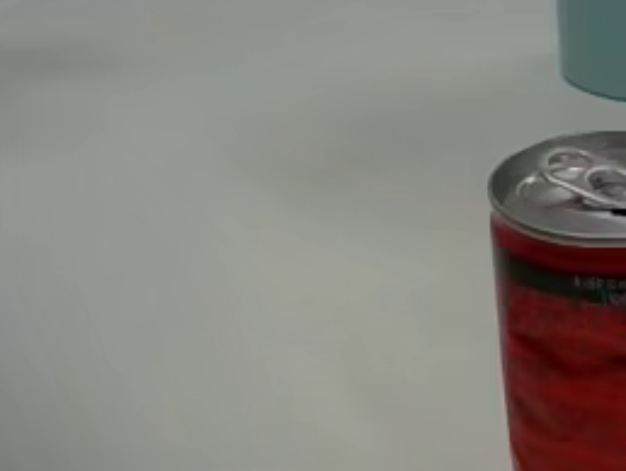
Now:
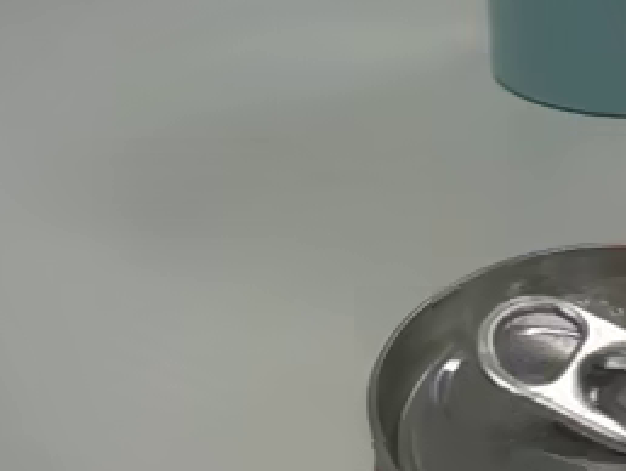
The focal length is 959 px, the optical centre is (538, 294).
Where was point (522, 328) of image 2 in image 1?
[562, 160]
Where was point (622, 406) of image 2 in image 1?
[609, 193]
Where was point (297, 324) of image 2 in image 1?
[414, 248]
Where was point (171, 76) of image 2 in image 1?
[302, 79]
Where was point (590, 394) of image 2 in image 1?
[593, 185]
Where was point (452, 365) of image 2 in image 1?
[530, 179]
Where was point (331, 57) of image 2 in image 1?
[430, 62]
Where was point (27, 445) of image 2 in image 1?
[233, 321]
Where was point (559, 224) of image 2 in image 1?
hidden
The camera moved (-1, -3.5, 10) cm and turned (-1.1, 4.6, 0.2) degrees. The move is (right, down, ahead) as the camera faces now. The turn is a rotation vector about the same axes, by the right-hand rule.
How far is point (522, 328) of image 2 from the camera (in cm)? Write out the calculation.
Match in image 1: (562, 160)
Lens distortion: small
Without the rotation = (562, 160) rotated by (1.1, -4.6, -0.2) degrees = (484, 141)
Shift in y = 141 - 328 = -187 px
Pixels from centre = 141 - 294 = -153 px
Depth = (focal length * move down - pixels from centre * move ahead) / shift = (959 * (-3.5) - (-153) * 10) / (-187) = (-3356.5 - (-1530)) / (-187) = -1826.5 / (-187) = 9.8 cm
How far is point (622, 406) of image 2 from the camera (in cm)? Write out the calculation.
Match in image 1: (609, 193)
Lens distortion: small
Without the rotation = (609, 193) rotated by (1.1, -4.6, -0.2) degrees = (532, 175)
Shift in y = 175 - 406 = -231 px
Pixels from centre = 175 - 294 = -119 px
Depth = (focal length * move down - pixels from centre * move ahead) / shift = (959 * (-3.5) - (-119) * 10) / (-231) = (-3356.5 - (-1190)) / (-231) = -2166.5 / (-231) = 9.4 cm
